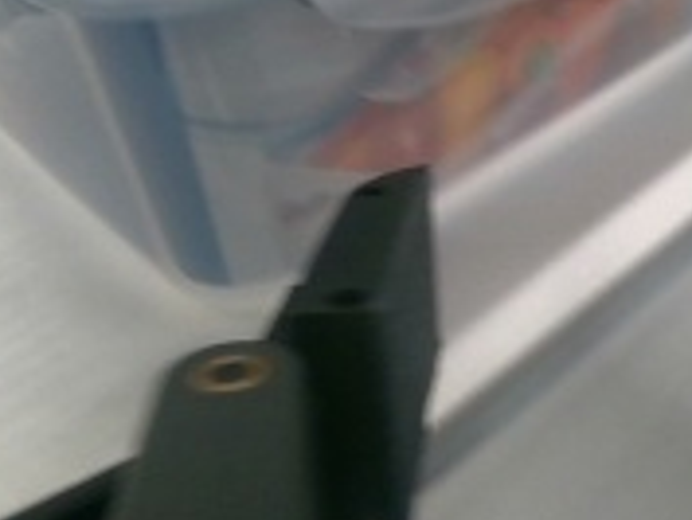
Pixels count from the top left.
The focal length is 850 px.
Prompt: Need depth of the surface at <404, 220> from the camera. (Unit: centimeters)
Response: Maybe 9.6 cm.

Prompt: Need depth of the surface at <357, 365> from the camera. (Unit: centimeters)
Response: Maybe 8.0 cm.

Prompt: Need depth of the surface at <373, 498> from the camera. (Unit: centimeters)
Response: Maybe 8.3 cm.

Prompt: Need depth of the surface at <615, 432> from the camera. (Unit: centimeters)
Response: Maybe 32.4 cm.

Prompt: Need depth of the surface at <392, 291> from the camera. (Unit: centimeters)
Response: Maybe 8.4 cm.

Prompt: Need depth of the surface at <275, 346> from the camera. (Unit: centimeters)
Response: Maybe 7.9 cm.

